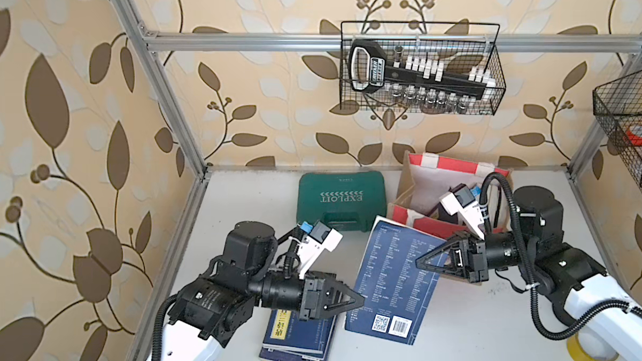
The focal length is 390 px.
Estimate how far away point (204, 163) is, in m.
1.25
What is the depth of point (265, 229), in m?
0.55
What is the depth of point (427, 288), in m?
0.64
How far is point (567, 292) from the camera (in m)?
0.53
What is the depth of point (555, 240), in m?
0.58
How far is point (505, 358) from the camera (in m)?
0.85
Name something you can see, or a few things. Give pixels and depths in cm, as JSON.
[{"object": "red tape roll", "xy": [638, 134], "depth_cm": 81.5}, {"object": "black socket wrench set", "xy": [376, 69], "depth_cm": 86.7}]
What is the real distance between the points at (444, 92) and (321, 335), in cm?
59.3
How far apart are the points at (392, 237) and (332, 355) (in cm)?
38.9
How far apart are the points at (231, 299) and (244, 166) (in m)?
0.83
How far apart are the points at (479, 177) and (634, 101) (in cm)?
45.0
